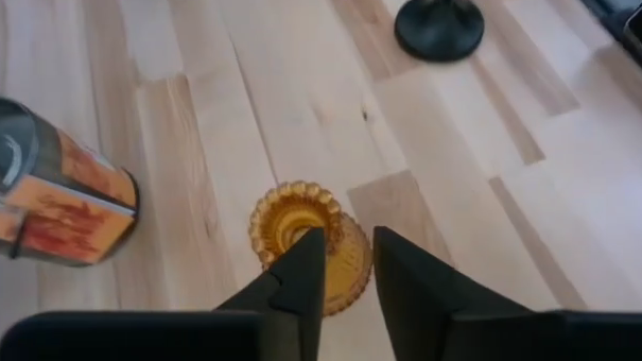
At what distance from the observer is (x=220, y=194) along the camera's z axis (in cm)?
24.4

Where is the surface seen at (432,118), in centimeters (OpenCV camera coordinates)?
(8.1, -4.5, 25.2)

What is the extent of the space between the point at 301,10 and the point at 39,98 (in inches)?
9.41

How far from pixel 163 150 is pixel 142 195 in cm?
3.8

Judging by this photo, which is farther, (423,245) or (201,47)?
(201,47)

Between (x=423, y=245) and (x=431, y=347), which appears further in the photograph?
(x=423, y=245)

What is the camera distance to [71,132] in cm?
27.6

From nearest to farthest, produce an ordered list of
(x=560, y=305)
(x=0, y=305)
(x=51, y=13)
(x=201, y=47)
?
1. (x=560, y=305)
2. (x=0, y=305)
3. (x=201, y=47)
4. (x=51, y=13)

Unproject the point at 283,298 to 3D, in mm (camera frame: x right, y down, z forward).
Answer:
(-7, 21, 61)

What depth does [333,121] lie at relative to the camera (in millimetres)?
258

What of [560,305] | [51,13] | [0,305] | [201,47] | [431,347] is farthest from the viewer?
[51,13]

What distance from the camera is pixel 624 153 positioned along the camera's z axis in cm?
22.9

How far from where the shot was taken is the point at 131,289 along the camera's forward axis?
224 millimetres

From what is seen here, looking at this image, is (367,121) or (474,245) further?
(367,121)

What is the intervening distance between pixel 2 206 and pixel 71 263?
0.084 m

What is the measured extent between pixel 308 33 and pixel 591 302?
0.275 m

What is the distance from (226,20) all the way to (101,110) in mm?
132

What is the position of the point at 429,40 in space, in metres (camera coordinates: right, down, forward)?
(0.083, -0.107, 0.264)

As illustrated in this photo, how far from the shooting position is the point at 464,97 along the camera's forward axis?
0.840ft

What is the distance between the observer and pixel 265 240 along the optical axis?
0.136m

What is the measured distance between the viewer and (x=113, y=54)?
0.996 ft

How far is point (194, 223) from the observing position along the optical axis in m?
0.237

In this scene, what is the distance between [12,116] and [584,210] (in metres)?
0.332
